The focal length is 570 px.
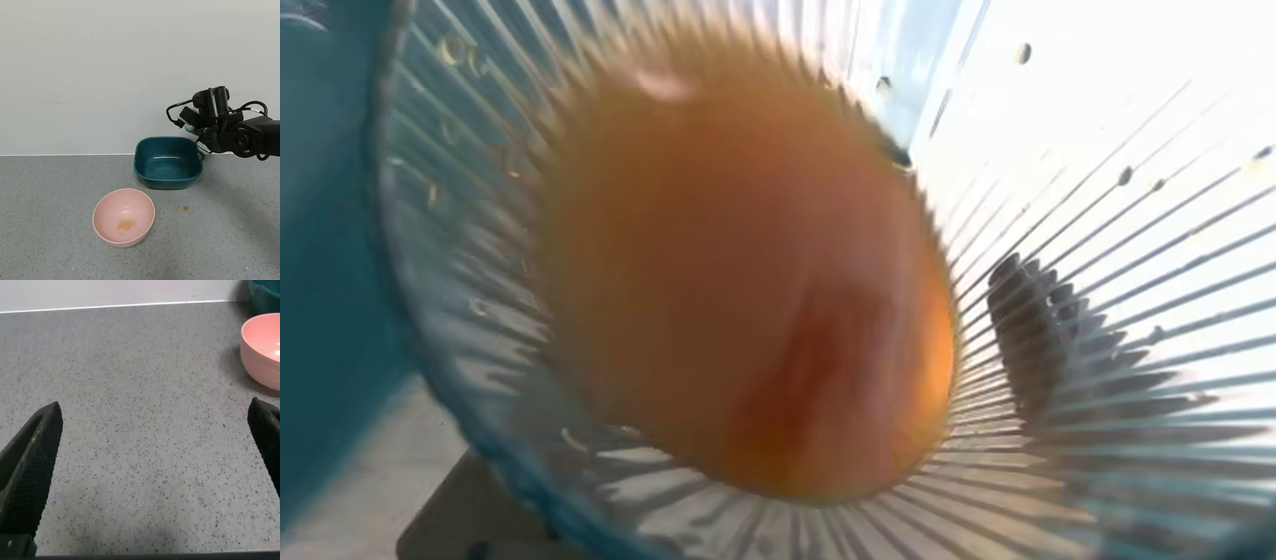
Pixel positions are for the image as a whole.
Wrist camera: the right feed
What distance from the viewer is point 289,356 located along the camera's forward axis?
0.17 m

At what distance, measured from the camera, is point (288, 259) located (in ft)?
0.56

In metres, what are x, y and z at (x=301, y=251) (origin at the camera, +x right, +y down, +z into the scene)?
(-0.148, -0.009, 0.174)

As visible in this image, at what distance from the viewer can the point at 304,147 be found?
0.577 ft

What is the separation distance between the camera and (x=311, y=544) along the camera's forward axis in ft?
0.60

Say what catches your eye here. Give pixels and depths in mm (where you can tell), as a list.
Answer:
- teal dish (289, 240): 172 mm
- translucent ribbed cup (1060, 380)
- reddish-brown liquid (743, 291)

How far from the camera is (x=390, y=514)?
201 millimetres

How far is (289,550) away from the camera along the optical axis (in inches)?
7.05

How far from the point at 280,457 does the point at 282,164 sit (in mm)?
89

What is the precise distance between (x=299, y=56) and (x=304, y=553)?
0.16 metres

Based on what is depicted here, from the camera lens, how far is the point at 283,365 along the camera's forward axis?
0.17m

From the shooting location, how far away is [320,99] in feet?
0.59

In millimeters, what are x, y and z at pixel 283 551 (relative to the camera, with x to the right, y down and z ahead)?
(-159, 88, 178)
